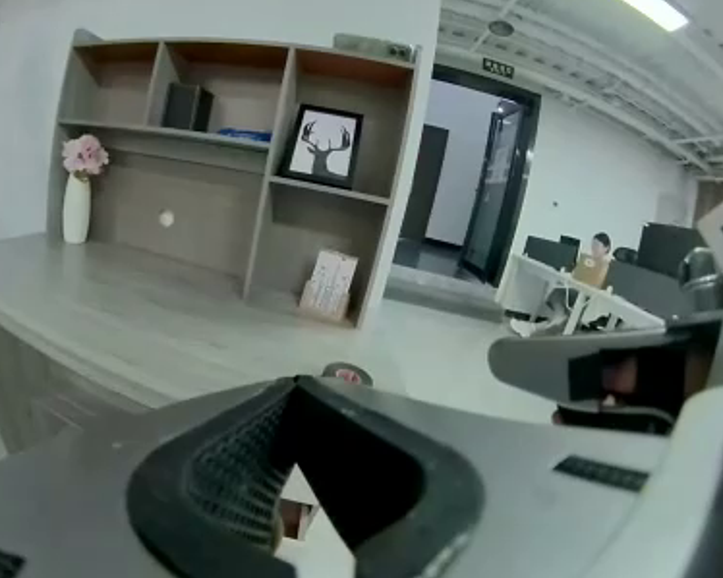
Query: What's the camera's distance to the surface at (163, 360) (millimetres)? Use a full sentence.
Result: The surface at (163, 360) has a depth from the camera of 345 mm.
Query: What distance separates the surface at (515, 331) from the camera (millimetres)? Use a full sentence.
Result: In camera coordinates, the surface at (515, 331) has a depth of 3065 mm.
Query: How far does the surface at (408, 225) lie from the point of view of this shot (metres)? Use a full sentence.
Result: The surface at (408, 225) appears at a camera distance of 4.085 m.
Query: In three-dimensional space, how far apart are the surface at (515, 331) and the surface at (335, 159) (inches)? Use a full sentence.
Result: In the real scene, the surface at (515, 331) and the surface at (335, 159) are separated by 121.0 in, point to point.
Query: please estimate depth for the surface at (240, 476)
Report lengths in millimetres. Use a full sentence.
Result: Relative to the camera, the surface at (240, 476) sits at a depth of 76 mm.
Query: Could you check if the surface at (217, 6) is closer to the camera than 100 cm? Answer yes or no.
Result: Yes.
